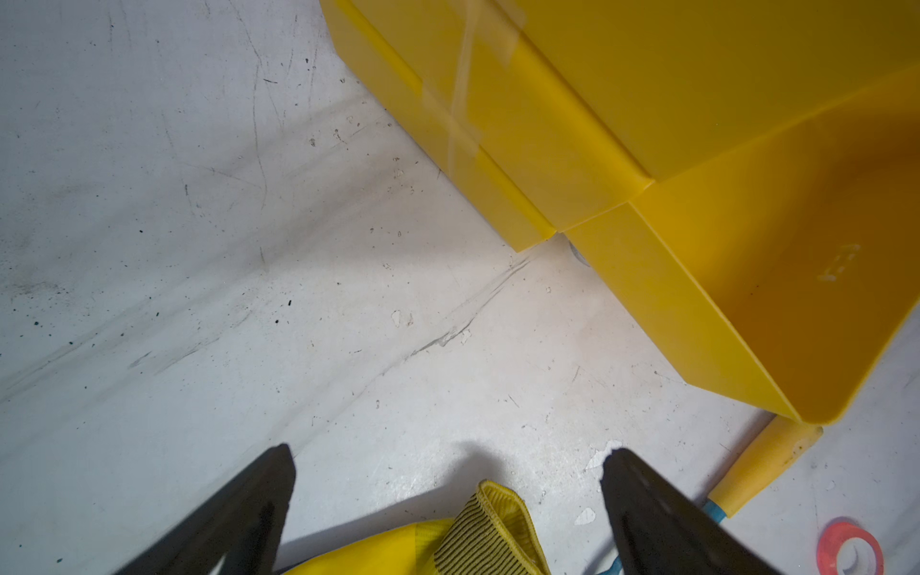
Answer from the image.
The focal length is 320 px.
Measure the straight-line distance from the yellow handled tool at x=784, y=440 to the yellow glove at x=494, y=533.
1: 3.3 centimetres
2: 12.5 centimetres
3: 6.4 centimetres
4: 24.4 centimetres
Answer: 4
